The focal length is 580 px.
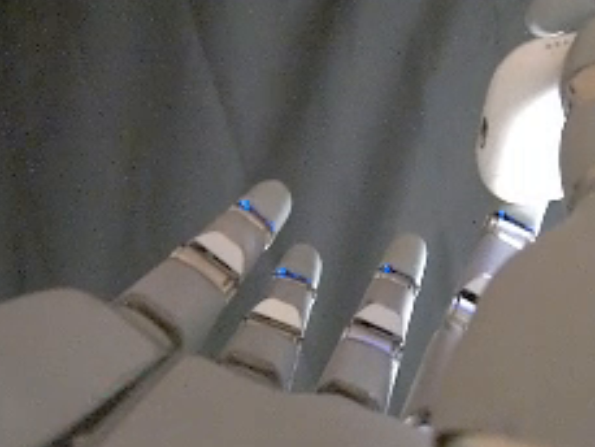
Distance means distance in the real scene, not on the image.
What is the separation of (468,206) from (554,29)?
0.473 m

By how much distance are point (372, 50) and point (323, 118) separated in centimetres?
8.2

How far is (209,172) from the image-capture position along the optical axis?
2.106 ft

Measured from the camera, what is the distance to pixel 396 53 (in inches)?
23.80

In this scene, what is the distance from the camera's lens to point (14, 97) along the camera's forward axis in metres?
0.620

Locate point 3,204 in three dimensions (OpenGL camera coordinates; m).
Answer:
(-0.295, 0.016, -0.656)

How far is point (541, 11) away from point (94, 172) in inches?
20.56

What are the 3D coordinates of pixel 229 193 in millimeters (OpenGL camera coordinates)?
(-68, 28, -649)

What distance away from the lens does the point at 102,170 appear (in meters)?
0.640

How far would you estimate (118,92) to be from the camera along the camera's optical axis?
0.615 m

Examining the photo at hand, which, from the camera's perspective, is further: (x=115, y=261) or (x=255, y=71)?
(x=115, y=261)

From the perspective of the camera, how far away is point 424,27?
596 mm

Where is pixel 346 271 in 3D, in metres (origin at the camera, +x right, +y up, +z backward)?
(0.063, -0.054, -0.688)

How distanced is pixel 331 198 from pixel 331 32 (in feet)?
0.537

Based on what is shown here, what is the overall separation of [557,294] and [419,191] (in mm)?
613

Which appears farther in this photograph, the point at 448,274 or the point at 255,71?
the point at 448,274

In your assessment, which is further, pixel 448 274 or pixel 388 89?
pixel 448 274

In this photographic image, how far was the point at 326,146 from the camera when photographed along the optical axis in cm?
63.5

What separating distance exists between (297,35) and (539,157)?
19.31 inches

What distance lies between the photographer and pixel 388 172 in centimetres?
64.9

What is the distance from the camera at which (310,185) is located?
650 mm
